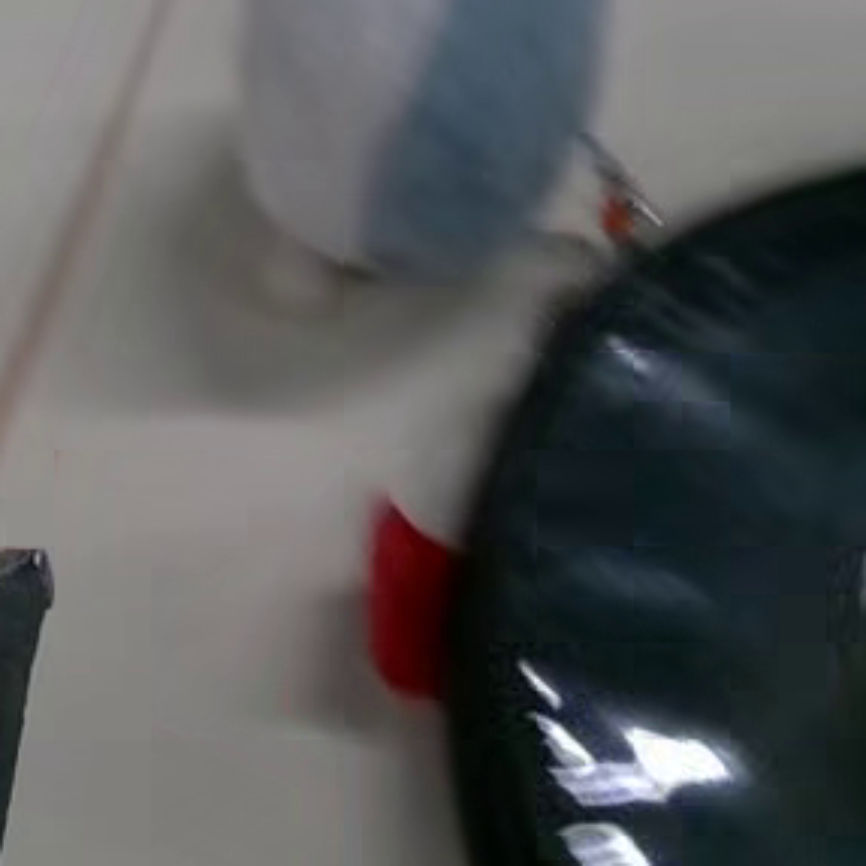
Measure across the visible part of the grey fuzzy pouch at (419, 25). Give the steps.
Physical span ≈ 5.6 cm
Opposite edges: (239, 25), (601, 25)
Span in pixels = 601 − 239 = 362 px
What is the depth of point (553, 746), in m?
0.143
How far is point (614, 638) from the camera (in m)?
0.150
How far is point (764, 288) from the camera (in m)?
0.182
